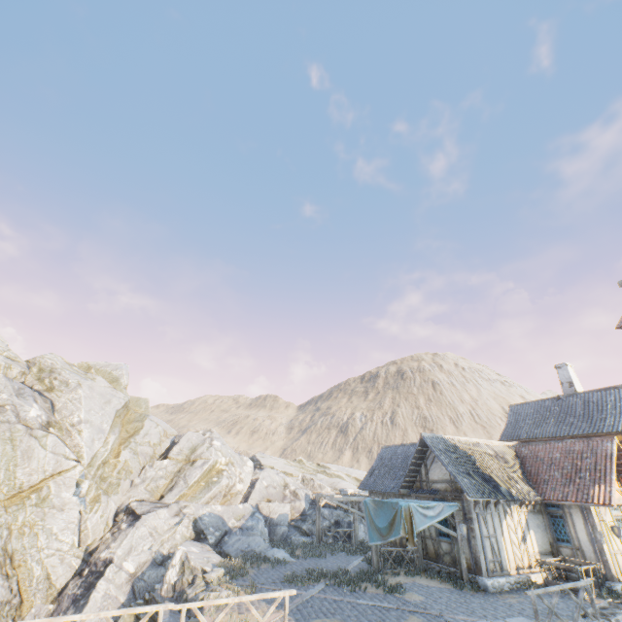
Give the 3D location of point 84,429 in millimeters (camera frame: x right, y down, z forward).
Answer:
(-14959, 7784, 20500)

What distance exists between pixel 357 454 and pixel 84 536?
67.4 metres

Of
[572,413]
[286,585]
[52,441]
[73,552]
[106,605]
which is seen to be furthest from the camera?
[572,413]

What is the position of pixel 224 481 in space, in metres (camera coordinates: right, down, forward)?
(-6.39, 12.53, 22.84)

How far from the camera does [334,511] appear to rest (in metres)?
24.5

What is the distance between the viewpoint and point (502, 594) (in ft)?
42.2

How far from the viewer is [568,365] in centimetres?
2367

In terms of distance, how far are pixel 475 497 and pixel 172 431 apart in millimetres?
24615

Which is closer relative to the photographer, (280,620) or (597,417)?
(280,620)

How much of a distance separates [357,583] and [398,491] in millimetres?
6185

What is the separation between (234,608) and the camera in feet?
34.5

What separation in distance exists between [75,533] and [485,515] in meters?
21.5

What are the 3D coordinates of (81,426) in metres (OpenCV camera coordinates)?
(-15.16, 7.60, 20.52)

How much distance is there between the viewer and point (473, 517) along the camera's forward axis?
48.0 ft

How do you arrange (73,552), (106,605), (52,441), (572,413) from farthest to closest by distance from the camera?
(572,413), (52,441), (73,552), (106,605)

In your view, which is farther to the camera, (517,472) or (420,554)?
(517,472)

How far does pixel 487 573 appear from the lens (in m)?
13.7

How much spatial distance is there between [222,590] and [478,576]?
35.9ft

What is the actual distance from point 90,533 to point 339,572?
1378 centimetres

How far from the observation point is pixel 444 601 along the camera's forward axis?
38.9ft

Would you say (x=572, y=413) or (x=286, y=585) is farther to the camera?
(x=572, y=413)

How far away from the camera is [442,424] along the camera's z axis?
78.7 metres

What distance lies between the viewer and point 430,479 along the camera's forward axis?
1756 centimetres
